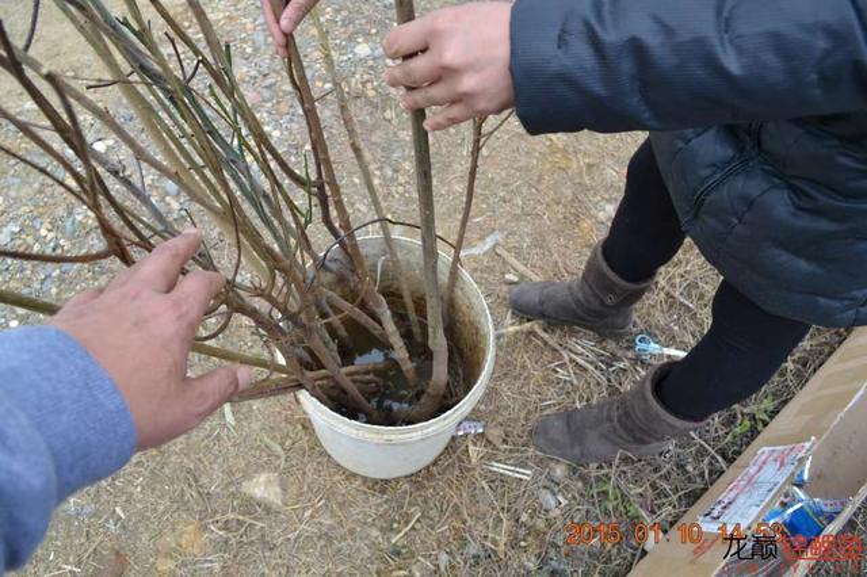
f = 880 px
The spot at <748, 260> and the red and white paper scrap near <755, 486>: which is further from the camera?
red and white paper scrap near <755, 486>
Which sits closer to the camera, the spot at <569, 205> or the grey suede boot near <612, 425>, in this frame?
grey suede boot near <612, 425>
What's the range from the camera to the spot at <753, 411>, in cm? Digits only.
152
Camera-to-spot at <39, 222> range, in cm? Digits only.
161
